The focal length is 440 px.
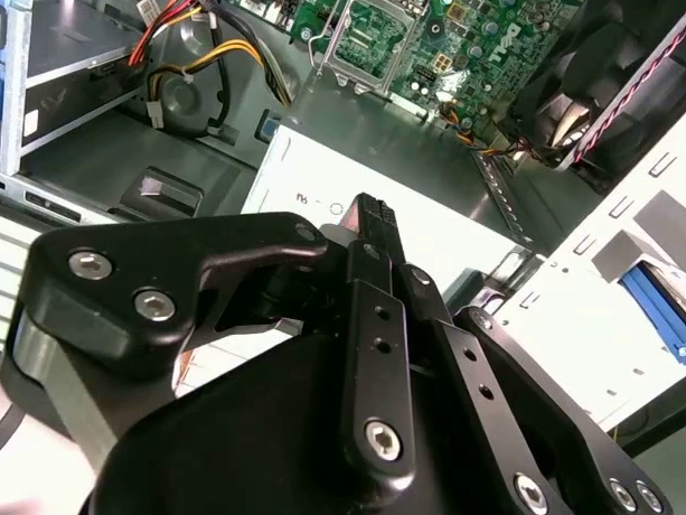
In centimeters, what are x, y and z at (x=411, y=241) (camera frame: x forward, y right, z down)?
(22.3, 3.4, -0.8)

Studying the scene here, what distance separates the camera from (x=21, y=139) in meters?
0.213

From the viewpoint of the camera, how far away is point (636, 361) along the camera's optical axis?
47.5cm

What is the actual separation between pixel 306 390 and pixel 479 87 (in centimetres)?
29.3

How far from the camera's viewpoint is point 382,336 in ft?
0.282

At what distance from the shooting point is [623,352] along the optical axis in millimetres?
469

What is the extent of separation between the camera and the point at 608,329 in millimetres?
452

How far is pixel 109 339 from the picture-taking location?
0.066 metres

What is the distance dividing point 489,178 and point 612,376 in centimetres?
34.0

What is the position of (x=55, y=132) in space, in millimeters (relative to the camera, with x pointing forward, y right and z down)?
(241, -159, -69)

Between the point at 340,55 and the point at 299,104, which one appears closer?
the point at 299,104

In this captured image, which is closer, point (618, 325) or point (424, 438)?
point (424, 438)

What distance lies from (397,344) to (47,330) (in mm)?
60

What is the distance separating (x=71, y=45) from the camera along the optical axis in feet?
0.801

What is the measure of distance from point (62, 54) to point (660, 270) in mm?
439

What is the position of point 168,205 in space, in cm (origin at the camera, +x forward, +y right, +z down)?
(22.5, -8.9, -2.7)

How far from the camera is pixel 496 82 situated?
0.308 meters

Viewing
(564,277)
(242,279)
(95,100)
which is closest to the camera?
(242,279)

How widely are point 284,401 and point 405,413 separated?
0.064ft

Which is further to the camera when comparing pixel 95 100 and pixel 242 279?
pixel 95 100

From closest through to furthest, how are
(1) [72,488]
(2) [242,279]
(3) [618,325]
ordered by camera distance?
(2) [242,279]
(1) [72,488]
(3) [618,325]

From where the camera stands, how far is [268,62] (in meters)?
0.297
